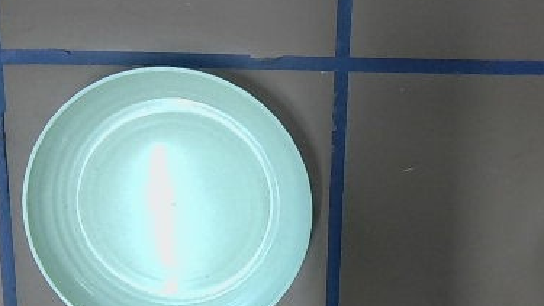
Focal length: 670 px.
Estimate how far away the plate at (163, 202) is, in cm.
47.5
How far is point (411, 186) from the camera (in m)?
0.49
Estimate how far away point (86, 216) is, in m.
0.49
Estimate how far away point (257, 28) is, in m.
0.47
